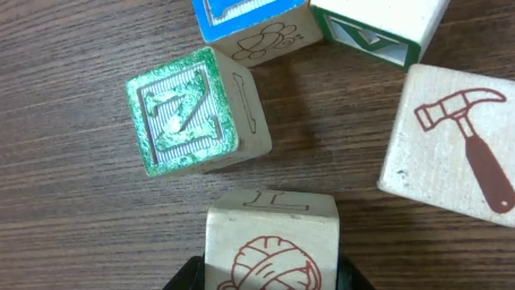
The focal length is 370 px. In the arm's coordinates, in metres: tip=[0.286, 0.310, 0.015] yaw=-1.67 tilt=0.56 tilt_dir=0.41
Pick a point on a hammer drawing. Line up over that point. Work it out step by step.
Hammer drawing: pixel (451, 108)
Where the gripper would land: (269, 274)
Gap right in the image ≈ 0.043 m
Gap up in the image ≈ 0.040 m
Image right, in the arm's axes = (cos(yaw), sin(yaw)) = (cos(-1.67), sin(-1.67)) = (-0.099, -0.995)
Image up, in the arm's axes = (-sin(yaw), cos(yaw)) = (0.995, -0.099)
Move = gap right · image right + gap up · image up = 0.043 · (-0.099, -0.995) + 0.040 · (0.995, -0.099) = (0.036, -0.047) m
New position = tip + move = (0.286, 0.310) + (0.036, -0.047) = (0.322, 0.263) m
Length of the move = √(0.036² + (-0.047)²) = 0.059 m
Lined up already (within 0.02 m)? 0.059 ≥ 0.02, so no
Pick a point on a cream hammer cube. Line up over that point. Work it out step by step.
Cream hammer cube: pixel (473, 118)
Where the gripper would land: (269, 274)
Gap right in the image ≈ 0.047 m
Gap up in the image ≈ 0.039 m
Image right, in the arm's axes = (cos(yaw), sin(yaw)) = (cos(-1.67), sin(-1.67)) = (-0.099, -0.995)
Image up, in the arm's axes = (-sin(yaw), cos(yaw)) = (0.995, -0.099)
Move = gap right · image right + gap up · image up = 0.047 · (-0.099, -0.995) + 0.039 · (0.995, -0.099) = (0.034, -0.051) m
New position = tip + move = (0.286, 0.310) + (0.034, -0.051) = (0.320, 0.259) m
Length of the move = √(0.034² + (-0.051)²) = 0.061 m
Lined up already (within 0.02 m)? 0.061 ≥ 0.02, so no
